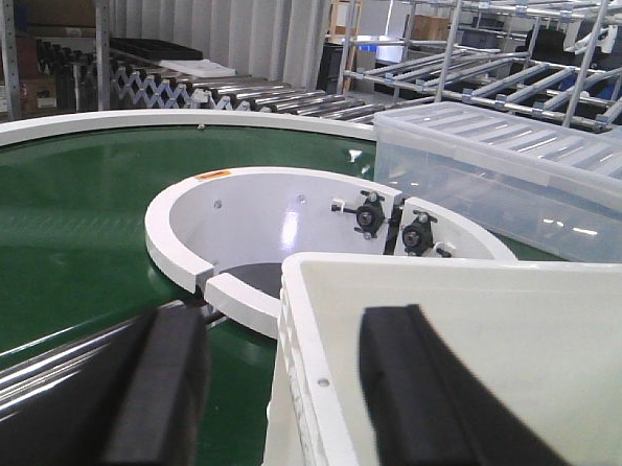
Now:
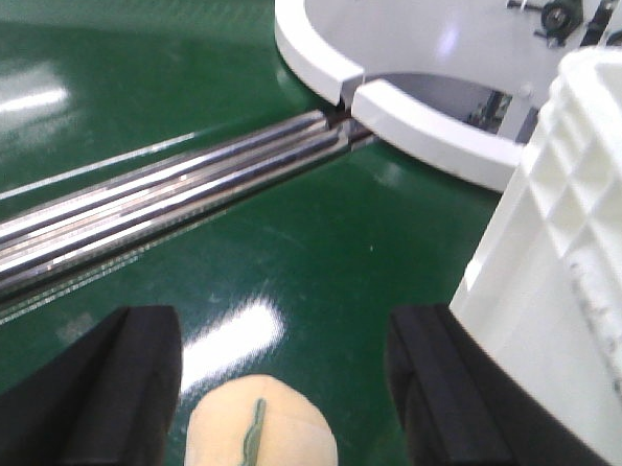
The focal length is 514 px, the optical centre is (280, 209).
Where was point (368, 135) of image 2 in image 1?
[221, 316]
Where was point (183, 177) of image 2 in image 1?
[56, 367]
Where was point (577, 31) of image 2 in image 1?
[382, 226]
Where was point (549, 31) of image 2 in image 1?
[363, 227]
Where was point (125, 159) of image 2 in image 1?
[5, 356]
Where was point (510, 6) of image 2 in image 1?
[333, 210]
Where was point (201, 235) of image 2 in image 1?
hidden
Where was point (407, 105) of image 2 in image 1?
[245, 291]
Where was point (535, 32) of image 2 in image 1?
[355, 228]
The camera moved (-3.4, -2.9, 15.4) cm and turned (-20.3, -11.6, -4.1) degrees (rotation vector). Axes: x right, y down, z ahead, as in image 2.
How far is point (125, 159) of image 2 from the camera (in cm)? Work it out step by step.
Match in image 1: (5, 356)
Lens distortion: small
Without the rotation = (5, 356) rotated by (20.3, 11.6, 4.1) degrees = (131, 151)
Shift in y = 151 - 159 = -8 px, too small to triangulate
Depth ≈ 50.6 cm
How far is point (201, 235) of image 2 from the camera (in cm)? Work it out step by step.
Match in image 1: hidden, so can't triangulate
Depth ≈ 43.5 cm
